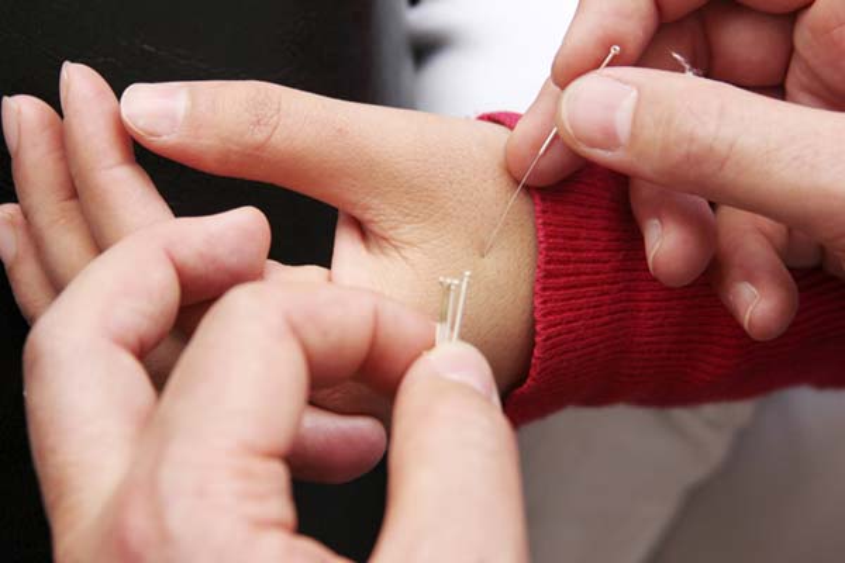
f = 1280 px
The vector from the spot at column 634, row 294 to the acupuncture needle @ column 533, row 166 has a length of 49 millimeters.
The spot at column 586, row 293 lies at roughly 337 millimeters from the camera.
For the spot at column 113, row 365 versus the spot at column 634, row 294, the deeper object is the spot at column 634, row 294.
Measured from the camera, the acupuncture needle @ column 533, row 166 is 327 millimeters away.
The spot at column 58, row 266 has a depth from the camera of 310 millimeters.
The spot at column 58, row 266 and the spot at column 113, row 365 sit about 69 millimeters from each other.
